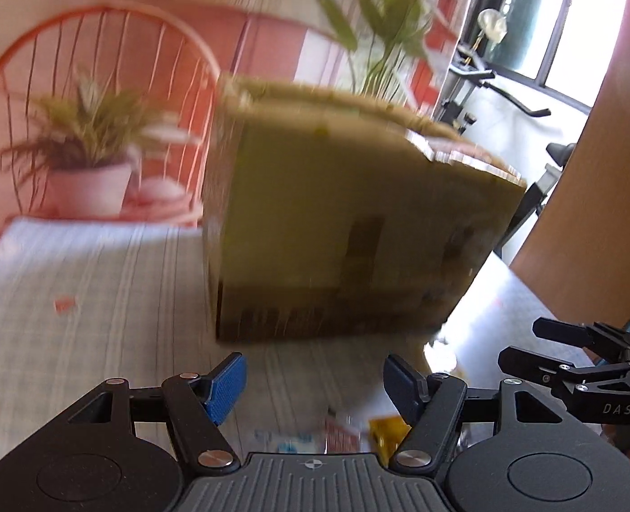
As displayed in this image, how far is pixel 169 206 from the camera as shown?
0.532 m

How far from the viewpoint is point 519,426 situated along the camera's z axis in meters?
0.061

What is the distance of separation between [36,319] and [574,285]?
83.7cm

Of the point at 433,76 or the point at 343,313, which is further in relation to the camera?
the point at 433,76

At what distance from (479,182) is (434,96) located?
1.769 feet

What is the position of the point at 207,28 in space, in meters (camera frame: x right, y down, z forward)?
(-0.149, -0.325, 0.381)

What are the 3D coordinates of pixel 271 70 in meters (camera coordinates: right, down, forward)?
(-0.069, -0.297, 0.478)

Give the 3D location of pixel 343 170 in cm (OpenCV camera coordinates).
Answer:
(2.0, -5.8, 22.4)

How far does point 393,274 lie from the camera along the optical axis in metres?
0.300

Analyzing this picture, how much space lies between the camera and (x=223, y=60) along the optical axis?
0.426 metres

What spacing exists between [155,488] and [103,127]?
1.608ft

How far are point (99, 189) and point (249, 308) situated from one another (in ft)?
1.128

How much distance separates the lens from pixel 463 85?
1.197 metres

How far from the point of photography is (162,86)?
402 millimetres

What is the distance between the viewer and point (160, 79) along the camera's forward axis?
39.4cm

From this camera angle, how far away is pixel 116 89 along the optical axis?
1.195 ft

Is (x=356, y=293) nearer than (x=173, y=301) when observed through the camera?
Yes

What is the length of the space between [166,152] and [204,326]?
0.304 metres

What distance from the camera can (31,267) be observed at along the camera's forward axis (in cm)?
29.9

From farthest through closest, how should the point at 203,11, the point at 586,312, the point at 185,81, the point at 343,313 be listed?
the point at 586,312 → the point at 185,81 → the point at 203,11 → the point at 343,313

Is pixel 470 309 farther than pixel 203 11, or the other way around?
pixel 470 309

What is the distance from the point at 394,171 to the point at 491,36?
1811 mm

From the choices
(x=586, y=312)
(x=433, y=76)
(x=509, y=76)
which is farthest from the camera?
(x=509, y=76)
